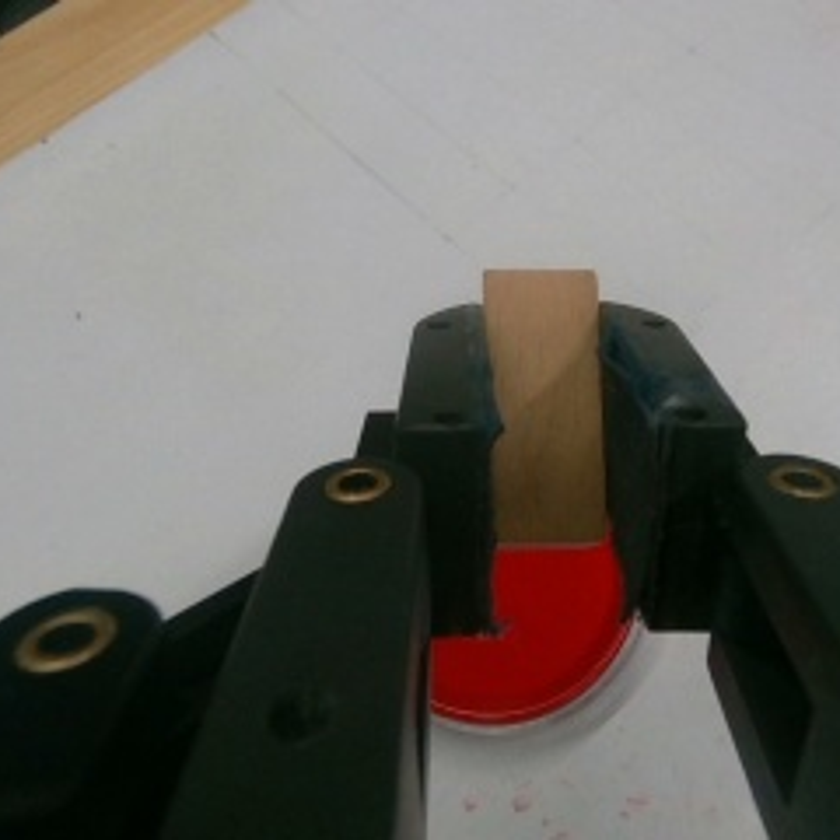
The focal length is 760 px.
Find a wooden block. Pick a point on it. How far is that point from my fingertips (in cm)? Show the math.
Where the fingertips would meet: at (534, 387), depth: about 10.8 cm
Wooden block: at (540, 302), depth: about 10.8 cm
Forward = object depth - fingertip depth = 10.8 - 10.8 = 0.0 cm
Right of the fingertips: about 0.1 cm
Down from the fingertips: about -1.2 cm
Distance = sqrt(forward^2 + right^2 + down^2) = sqrt(0.0^2 + 0.1^2 + (-1.2)^2) = 1.2 cm
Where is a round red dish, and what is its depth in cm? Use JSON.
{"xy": [509, 677], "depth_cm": 18.6}
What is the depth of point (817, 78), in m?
0.27
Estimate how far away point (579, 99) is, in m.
0.28
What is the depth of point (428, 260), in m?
0.26
